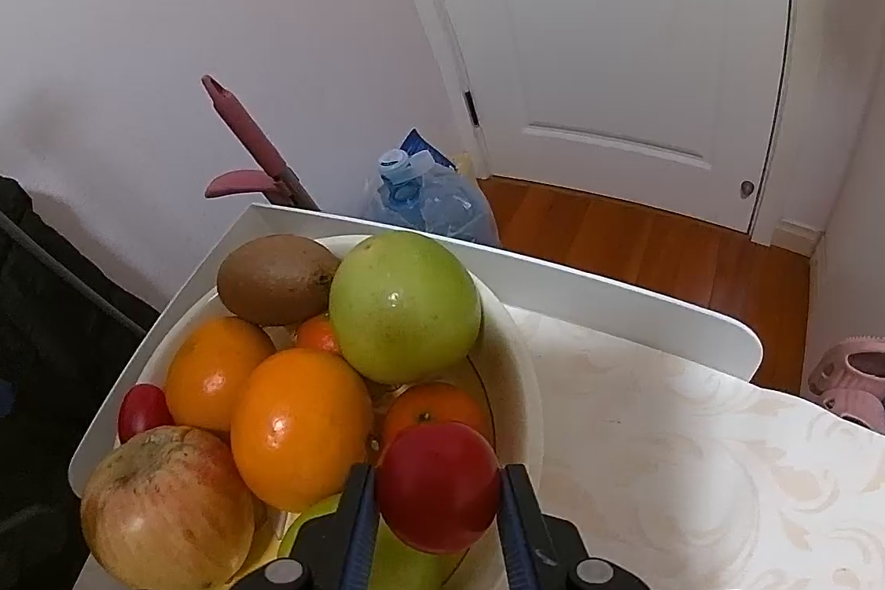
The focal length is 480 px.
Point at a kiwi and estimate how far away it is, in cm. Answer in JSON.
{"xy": [277, 281], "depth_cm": 18.2}
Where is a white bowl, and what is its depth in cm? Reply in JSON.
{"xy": [500, 359], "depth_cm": 17.4}
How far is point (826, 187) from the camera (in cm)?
76.1
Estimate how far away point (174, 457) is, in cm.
14.8
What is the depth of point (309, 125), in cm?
80.9
